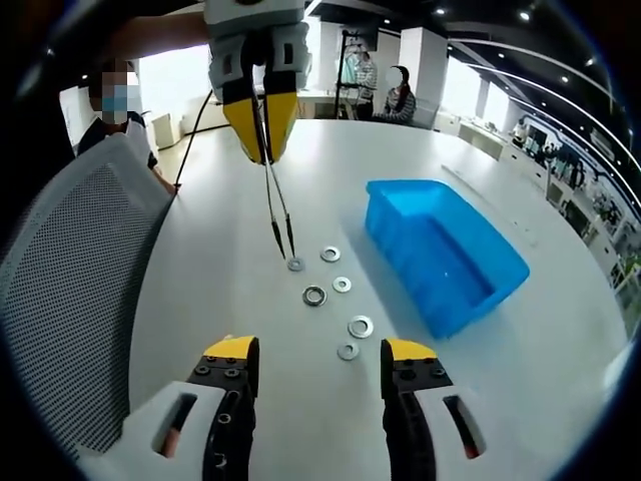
### How far is the surface at 231,162 from where the picture was taken in cm?
37.1

### Quick one: depth of the surface at 402,77 in cm?
149.0

### Need depth of the surface at 369,247 from the camera. Give it in cm.
21.7

### Which lies at a shorter distance from the camera: the surface at 177,349 or the surface at 430,141?
surface at 177,349

### Quick check: how far is the surface at 174,345 from the surface at 369,247 in cm?
20.5

### How far is the surface at 258,125 from where the picture was taken in cm?
11.5

### Guess how far the surface at 174,345 is from the lens. Give it in cm.
12.4

### I'd like to know the distance between the surface at 258,125 and the surface at 430,141. Give it in cm.
72.9

